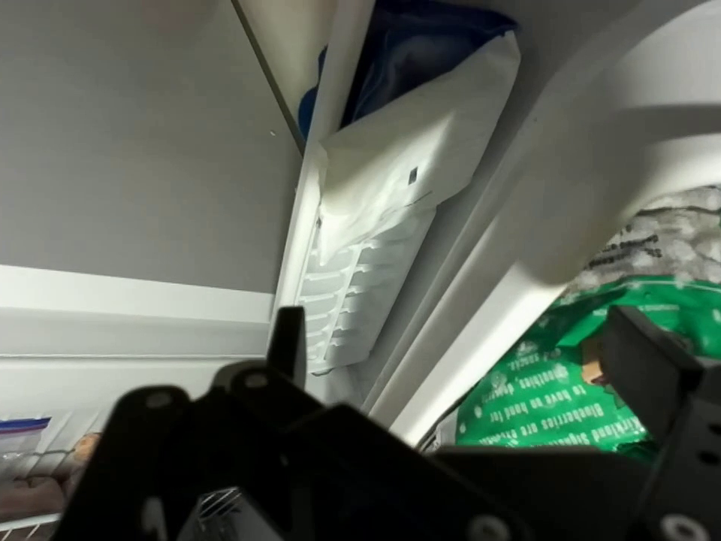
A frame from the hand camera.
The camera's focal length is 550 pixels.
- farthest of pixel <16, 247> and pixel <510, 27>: pixel <16, 247>
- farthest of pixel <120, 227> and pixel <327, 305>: pixel <120, 227>
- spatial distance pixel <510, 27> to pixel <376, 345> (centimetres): 39.2
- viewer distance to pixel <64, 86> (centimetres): 72.7
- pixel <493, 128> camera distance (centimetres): 35.7
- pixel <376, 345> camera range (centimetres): 64.4
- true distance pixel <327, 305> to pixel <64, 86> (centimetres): 49.2
